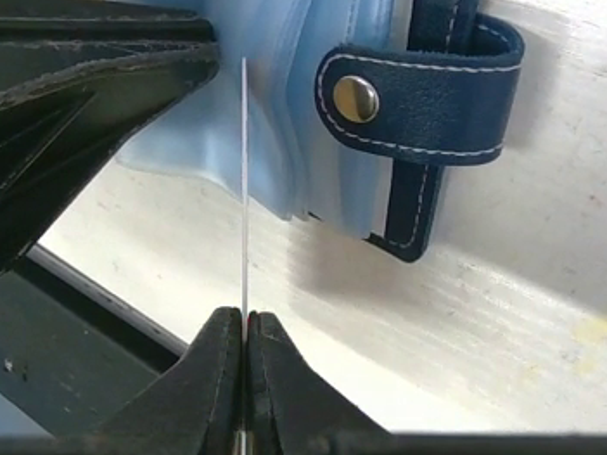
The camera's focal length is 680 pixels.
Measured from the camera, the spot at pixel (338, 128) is 0.136 meters away.
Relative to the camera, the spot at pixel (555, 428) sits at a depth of 0.174 meters.
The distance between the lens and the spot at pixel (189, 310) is 0.246 meters.
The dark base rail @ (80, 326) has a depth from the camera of 0.305 meters.
